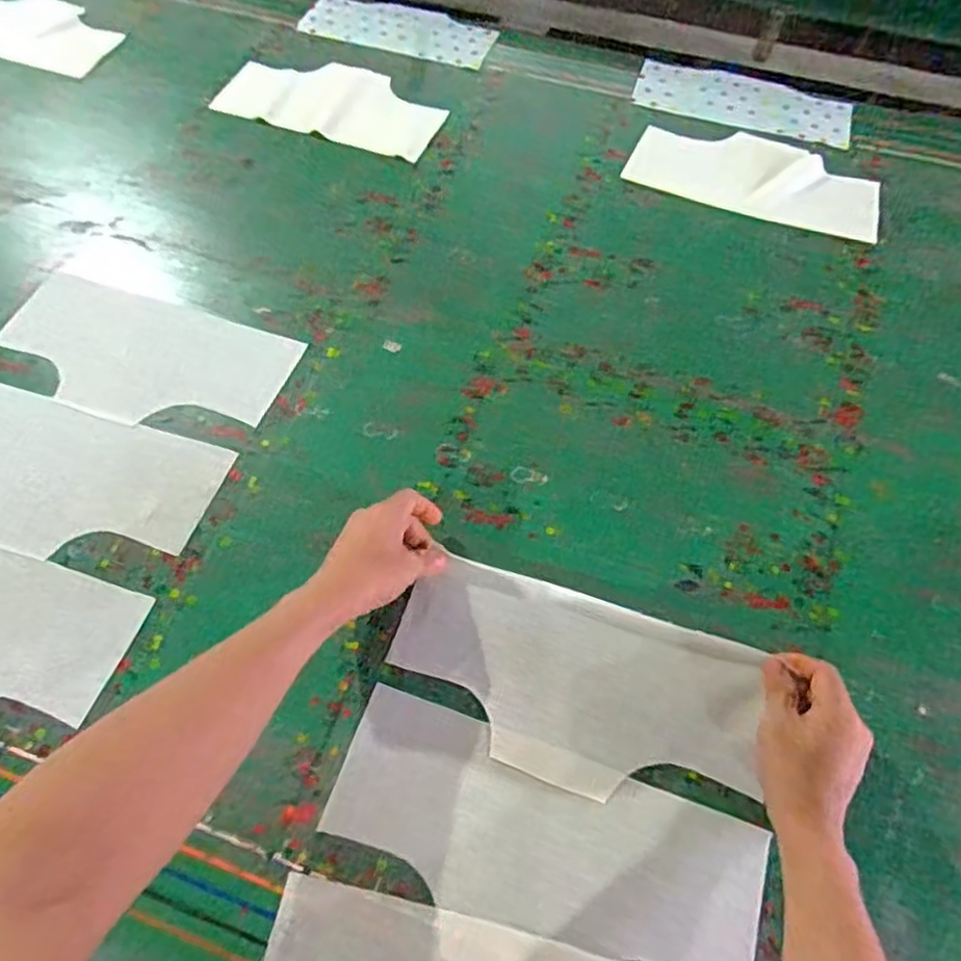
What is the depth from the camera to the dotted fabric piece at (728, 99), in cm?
94.7
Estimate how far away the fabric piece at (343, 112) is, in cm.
93.2
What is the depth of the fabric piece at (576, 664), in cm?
54.4
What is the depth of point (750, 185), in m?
0.852
